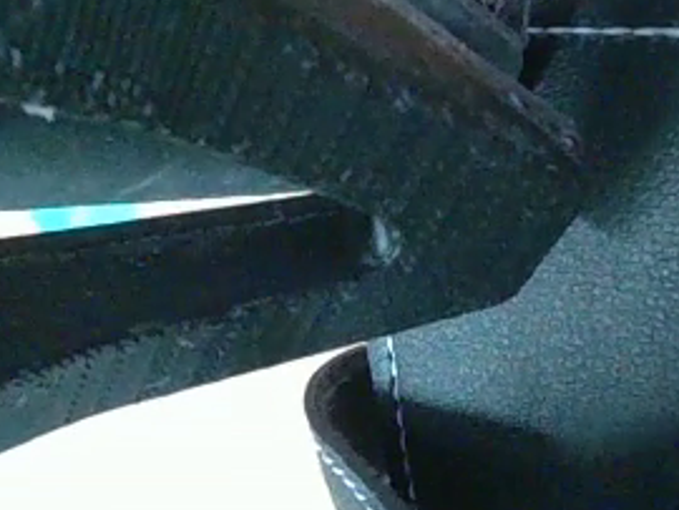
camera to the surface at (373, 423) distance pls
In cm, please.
roughly 10.7 centimeters
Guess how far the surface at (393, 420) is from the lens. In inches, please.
roughly 4.1 inches
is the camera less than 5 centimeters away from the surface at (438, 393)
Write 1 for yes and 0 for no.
0
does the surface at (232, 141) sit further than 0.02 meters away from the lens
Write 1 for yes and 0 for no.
1
